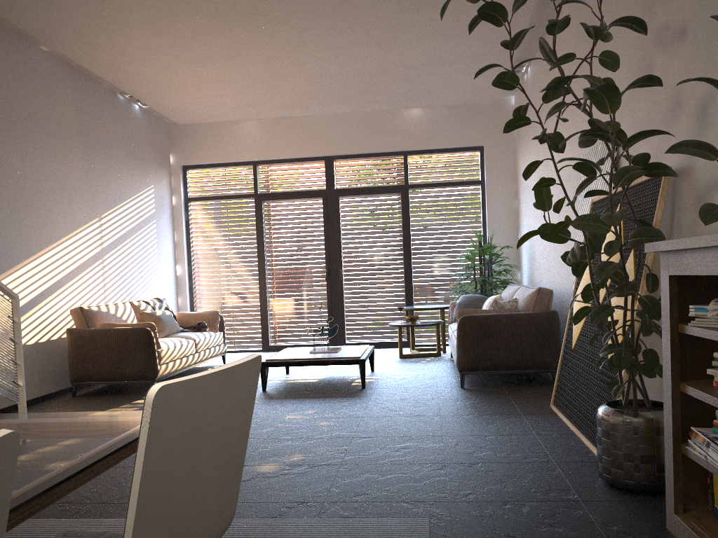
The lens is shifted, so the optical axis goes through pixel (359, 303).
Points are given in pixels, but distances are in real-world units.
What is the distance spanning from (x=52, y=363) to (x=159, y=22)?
11.4ft

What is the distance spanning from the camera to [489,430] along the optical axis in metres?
4.23

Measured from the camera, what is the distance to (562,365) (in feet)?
15.7

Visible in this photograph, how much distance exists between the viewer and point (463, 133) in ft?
29.4

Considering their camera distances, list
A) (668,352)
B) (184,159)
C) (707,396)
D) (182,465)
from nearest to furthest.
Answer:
(182,465) → (707,396) → (668,352) → (184,159)

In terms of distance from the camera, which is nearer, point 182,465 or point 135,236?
point 182,465

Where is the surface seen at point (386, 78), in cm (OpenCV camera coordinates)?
(33, -267, 737)

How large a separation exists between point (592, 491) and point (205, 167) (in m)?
7.94

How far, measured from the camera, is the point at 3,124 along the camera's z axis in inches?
224

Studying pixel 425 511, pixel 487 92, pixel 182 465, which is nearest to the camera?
pixel 182 465

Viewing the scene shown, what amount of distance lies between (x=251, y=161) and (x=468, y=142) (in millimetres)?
3240

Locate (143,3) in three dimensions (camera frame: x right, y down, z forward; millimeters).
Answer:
(-1779, -2477, 5122)

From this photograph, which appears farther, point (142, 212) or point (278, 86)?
point (142, 212)

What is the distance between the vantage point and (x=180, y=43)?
6003mm

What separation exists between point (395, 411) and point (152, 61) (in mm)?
4442

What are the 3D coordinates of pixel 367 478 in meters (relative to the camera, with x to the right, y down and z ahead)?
(0.05, 0.94, 3.34)

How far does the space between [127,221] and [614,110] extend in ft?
22.2

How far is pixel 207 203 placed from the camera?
958cm

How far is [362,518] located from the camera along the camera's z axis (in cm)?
277

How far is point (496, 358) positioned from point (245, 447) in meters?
4.54

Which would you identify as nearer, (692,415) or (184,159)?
(692,415)

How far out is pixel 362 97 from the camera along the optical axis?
8106 mm

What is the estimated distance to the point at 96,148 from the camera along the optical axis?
7287 mm
